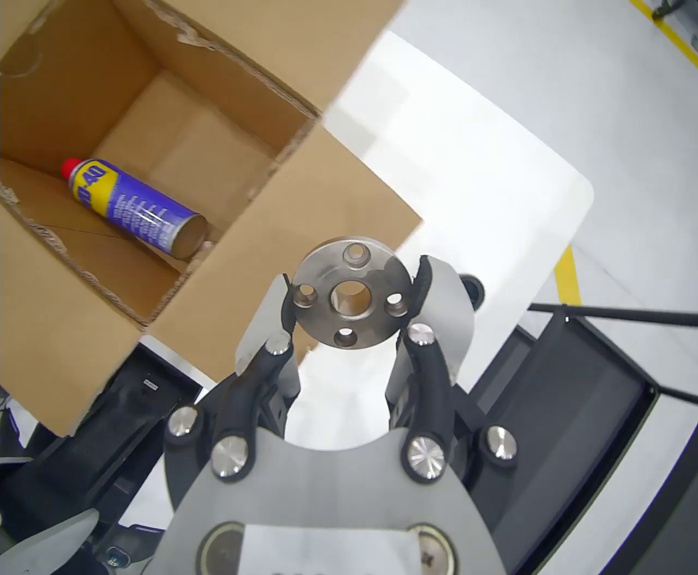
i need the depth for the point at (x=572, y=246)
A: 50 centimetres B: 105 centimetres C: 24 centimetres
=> B
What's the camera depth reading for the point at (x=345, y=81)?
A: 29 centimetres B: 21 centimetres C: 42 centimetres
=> B
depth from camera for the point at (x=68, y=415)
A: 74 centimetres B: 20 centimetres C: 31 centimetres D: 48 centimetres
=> B
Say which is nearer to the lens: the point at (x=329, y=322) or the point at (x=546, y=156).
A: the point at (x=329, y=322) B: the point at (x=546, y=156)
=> A
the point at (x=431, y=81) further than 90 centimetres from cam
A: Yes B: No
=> B
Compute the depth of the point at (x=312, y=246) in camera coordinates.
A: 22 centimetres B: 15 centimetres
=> A
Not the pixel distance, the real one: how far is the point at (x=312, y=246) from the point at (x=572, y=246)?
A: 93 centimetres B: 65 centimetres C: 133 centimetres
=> C
